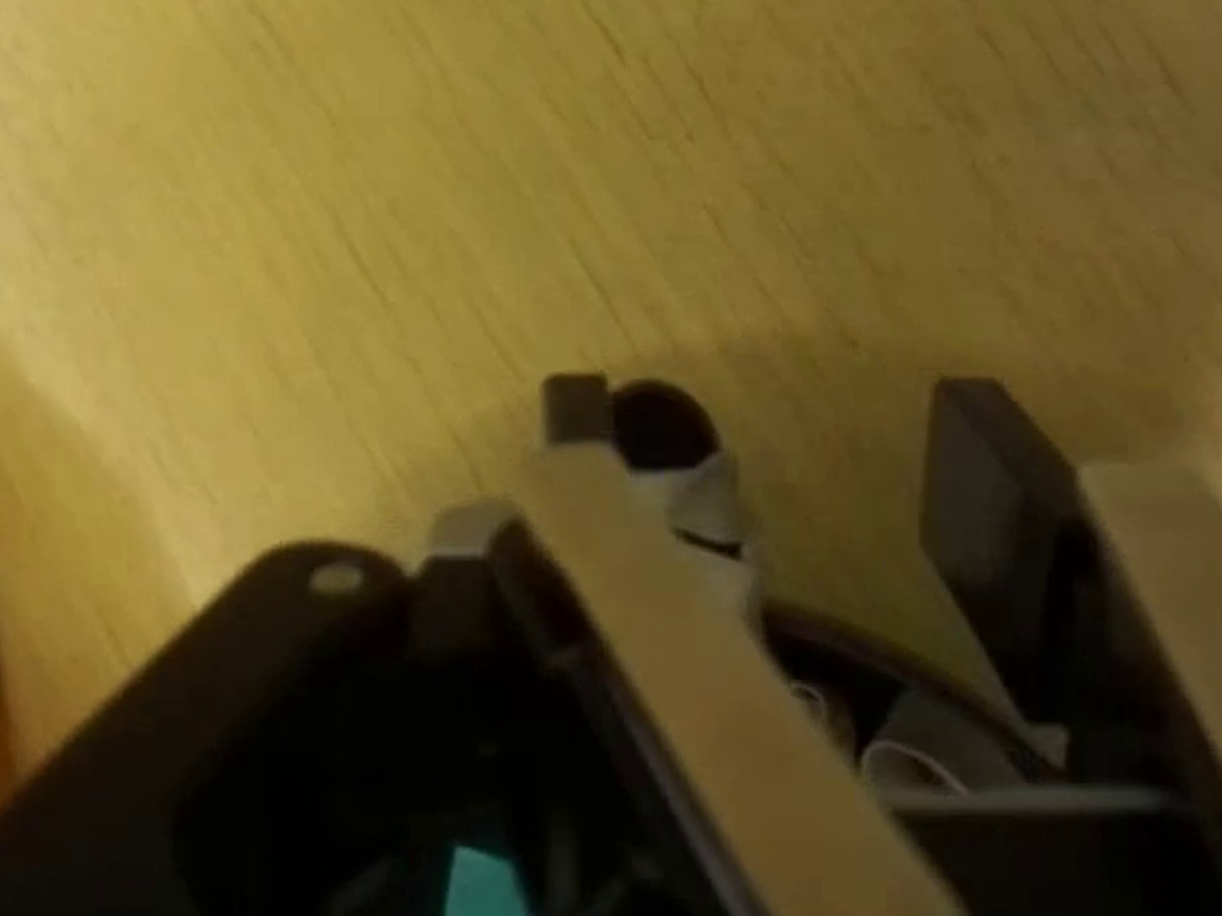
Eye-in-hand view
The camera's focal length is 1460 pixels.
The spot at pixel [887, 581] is 0 centimeters above the table.
